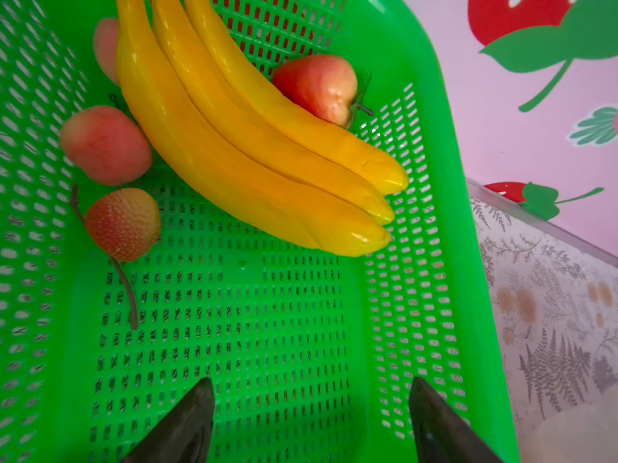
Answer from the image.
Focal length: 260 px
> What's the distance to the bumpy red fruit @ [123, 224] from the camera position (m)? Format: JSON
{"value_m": 0.148}
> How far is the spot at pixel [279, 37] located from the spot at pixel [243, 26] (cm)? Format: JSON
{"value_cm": 2.9}
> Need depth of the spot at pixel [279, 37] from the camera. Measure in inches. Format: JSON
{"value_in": 8.6}
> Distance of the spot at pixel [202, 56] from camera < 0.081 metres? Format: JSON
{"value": false}
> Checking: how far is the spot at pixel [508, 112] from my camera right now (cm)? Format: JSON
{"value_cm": 27.0}
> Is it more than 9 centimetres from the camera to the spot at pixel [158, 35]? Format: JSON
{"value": true}
